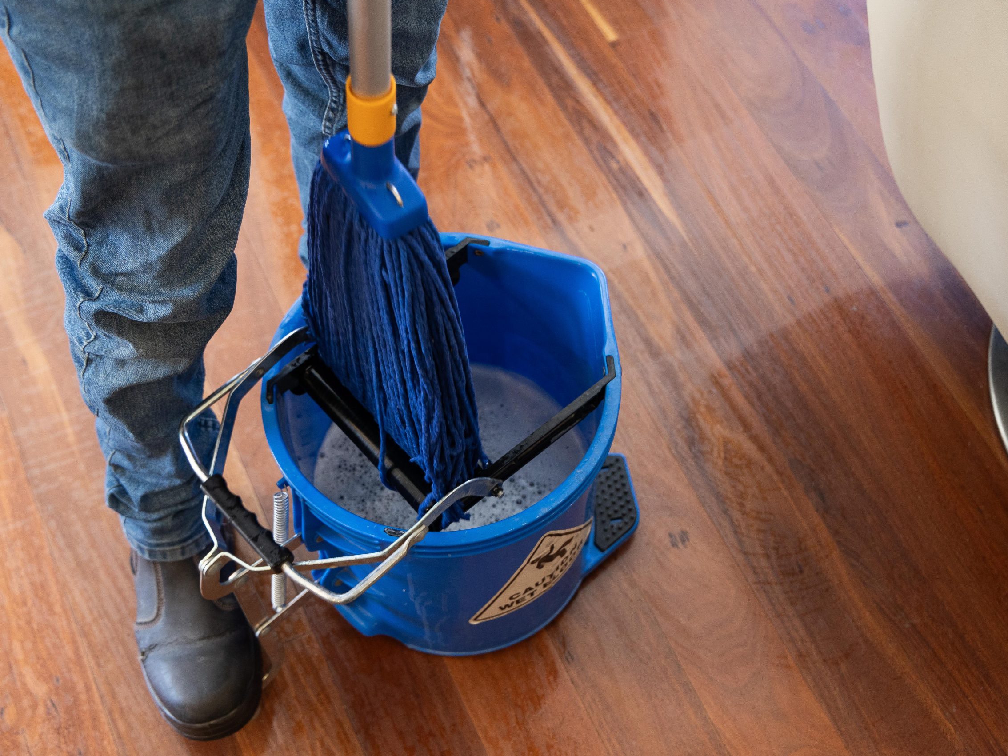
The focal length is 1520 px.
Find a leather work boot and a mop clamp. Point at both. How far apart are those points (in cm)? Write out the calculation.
Leather work boot: at (195, 650), depth: about 133.0 cm
Mop clamp: at (375, 184), depth: about 99.9 cm
Difference in the image plane: about 41.0 cm
Depth difference = 133.0 - 99.9 = 33.1 cm
Straight-line distance = sqrt(difference in the image plane^2 + depth difference^2) = sqrt(41.0^2 + 33.1^2) = 52.7 cm
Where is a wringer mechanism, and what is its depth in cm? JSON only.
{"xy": [367, 439], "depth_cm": 119.2}
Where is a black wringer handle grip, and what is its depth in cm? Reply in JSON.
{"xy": [246, 523], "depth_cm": 112.5}
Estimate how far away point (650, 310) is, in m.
1.566
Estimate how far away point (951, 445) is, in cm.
148.8
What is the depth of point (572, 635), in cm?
138.4
